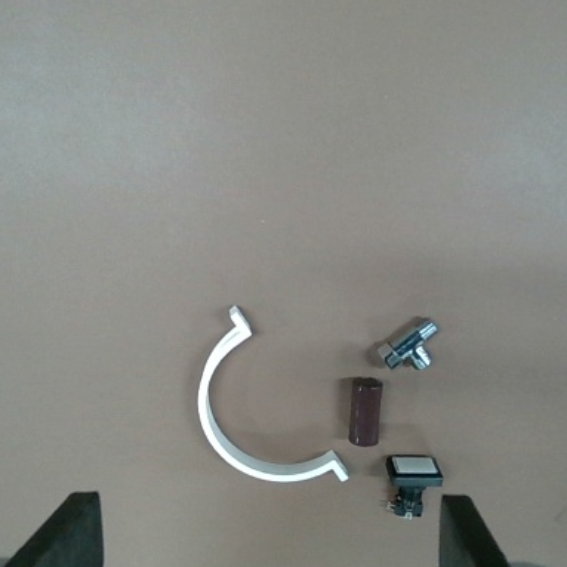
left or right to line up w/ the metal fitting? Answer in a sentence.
The lateral correction needed for the metal fitting is to the right.
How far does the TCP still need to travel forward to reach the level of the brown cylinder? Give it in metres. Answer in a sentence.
Looking down the gripper's axis, the fingertips are behind the brown cylinder by 0.377 meters.
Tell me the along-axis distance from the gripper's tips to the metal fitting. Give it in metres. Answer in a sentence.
Projected onto the approach axis, the distance from the fingertips to the metal fitting comes to 0.376 meters.
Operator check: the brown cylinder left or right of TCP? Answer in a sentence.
Aligning the TCP with the brown cylinder requires a shift to the right.
